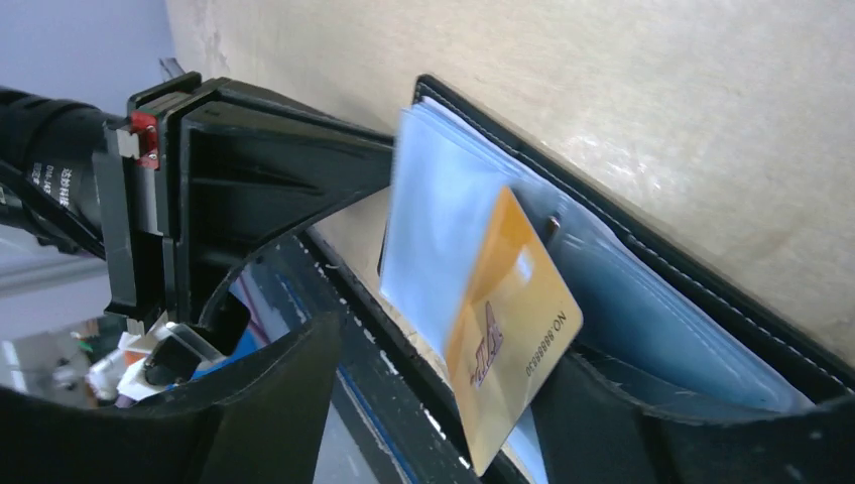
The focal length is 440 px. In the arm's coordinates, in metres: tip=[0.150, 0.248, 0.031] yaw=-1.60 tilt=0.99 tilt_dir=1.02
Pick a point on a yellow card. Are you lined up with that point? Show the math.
Yellow card: at (517, 323)
Where the gripper would land if lowered straight down: (467, 310)
Offset right in the image ~ 0.031 m
Offset up in the image ~ 0.013 m (as if seen from straight overhead; perspective puts the point's pixel below the landing spot)
Image right, in the arm's axes = (cos(yaw), sin(yaw)) = (cos(-1.60), sin(-1.60)) = (-0.029, -1.000)
Image up, in the arm's axes = (-sin(yaw), cos(yaw)) = (1.000, -0.029)
Move = offset right * image right + offset up * image up = 0.031 * (-0.029, -1.000) + 0.013 * (1.000, -0.029) = (0.012, -0.031) m
Goal = tip + move = (0.150, 0.248) + (0.012, -0.031) = (0.162, 0.217) m
Length of the move = sqrt(0.012**2 + (-0.031)**2) = 0.033 m
Lined up (within 0.02 m)? 0.033 >= 0.02, so no
